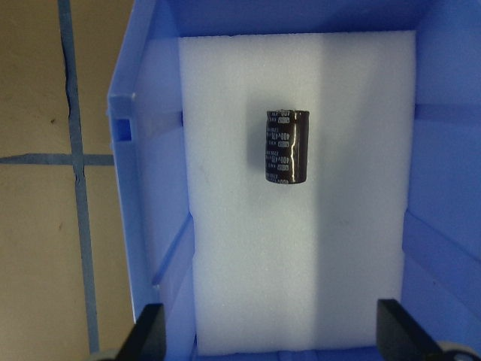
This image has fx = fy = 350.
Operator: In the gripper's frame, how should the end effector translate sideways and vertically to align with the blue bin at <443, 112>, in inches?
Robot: Move 5.0 inches right and 3.9 inches up.
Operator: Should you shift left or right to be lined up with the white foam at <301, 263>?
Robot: My answer: right.
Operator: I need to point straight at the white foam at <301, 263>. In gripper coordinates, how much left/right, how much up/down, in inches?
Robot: You'd move 1.5 inches right and 1.0 inches down.
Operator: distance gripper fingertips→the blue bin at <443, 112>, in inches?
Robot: Distance is 7.2 inches.
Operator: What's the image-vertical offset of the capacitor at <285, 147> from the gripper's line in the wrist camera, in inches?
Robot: Estimate: 2.9 inches up.
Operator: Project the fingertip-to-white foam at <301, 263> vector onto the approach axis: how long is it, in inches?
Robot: 5.5 inches or so.
